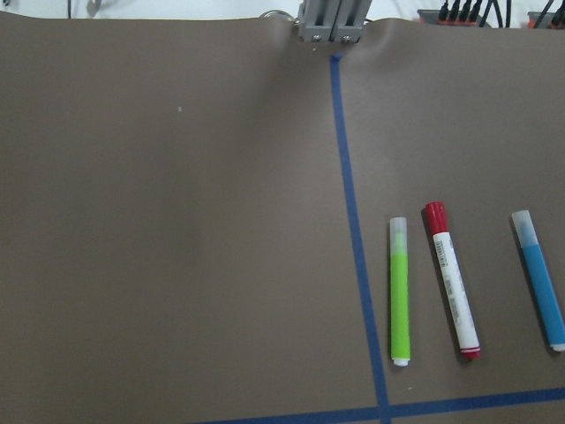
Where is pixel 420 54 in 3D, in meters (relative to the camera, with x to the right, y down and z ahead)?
(0.154, -0.178, 0.456)

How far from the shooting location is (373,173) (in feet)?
1.321

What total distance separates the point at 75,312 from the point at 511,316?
14.89 inches

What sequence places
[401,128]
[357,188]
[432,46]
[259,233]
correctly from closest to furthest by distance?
[259,233], [357,188], [401,128], [432,46]

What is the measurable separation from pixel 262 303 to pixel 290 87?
0.724 feet

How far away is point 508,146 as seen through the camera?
1.412 ft

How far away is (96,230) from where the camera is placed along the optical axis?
0.356 meters

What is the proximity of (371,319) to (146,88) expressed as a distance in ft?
1.005

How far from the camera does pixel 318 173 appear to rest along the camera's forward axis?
39.6cm

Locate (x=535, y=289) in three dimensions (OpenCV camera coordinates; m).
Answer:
(0.232, 0.069, 0.375)

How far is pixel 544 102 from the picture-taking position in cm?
45.5

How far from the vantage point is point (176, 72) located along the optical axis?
1.360 ft

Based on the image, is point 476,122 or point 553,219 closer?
point 553,219

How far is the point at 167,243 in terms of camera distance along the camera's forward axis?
359 millimetres

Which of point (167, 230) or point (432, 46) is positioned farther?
point (432, 46)

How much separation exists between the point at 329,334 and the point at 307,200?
123mm

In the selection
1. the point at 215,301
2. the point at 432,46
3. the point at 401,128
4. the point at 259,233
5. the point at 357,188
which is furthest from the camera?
the point at 432,46

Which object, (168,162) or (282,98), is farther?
(282,98)

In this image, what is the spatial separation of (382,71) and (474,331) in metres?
0.276

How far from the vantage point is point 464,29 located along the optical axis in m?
0.475

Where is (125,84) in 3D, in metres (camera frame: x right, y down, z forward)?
(-0.155, -0.128, 0.404)

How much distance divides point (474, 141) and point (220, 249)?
0.934 ft

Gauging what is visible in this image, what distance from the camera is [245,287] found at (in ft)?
1.162
